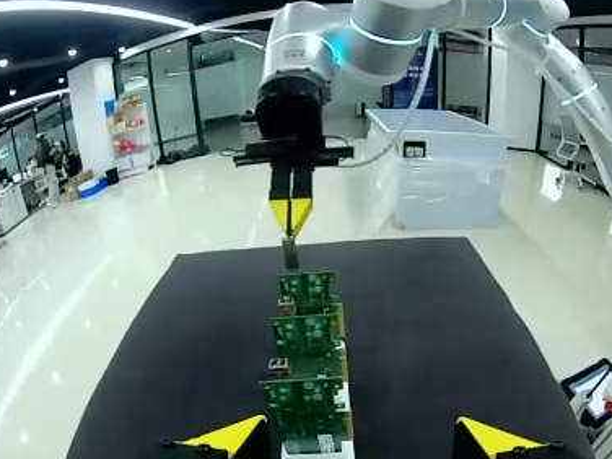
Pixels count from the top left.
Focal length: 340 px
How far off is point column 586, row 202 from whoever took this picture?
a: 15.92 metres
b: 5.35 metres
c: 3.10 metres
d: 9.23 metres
c
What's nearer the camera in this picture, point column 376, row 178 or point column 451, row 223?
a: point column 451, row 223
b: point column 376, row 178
a
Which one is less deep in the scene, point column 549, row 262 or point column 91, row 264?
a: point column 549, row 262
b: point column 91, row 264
a
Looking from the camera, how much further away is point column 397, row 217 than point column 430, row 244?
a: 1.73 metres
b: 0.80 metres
a
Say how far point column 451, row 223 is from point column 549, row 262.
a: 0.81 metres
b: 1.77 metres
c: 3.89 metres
a
